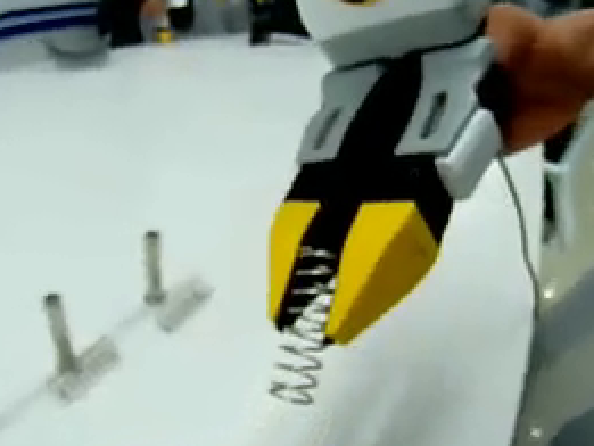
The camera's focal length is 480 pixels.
Q1. Estimate the camera's range to the point at (481, 10). (in m) Leave out the unit.
A1. 0.182

Q2. Distance of the point at (46, 67) relative to the point at (381, 23) in m? Leave out the unit.
A2. 1.138

Q3. The point at (381, 23) — depth in m? Leave out the unit.
A3. 0.185

Q4. Does the camera see the point at (64, 71) at a greater distance than the point at (249, 426)? Yes or no?
A4. Yes

Q5. Is the point at (46, 67) less than 0.6 metres away from where the picture was taken? Yes or no?
A5. No

Q6. Along the viewing direction, how far away is the point at (23, 35) in m? Leave out the unit.
A6. 2.049

Q7. Next, the distance between the point at (64, 71) and the point at (481, 324). (in m) Leave out the unit.
A7. 1.038

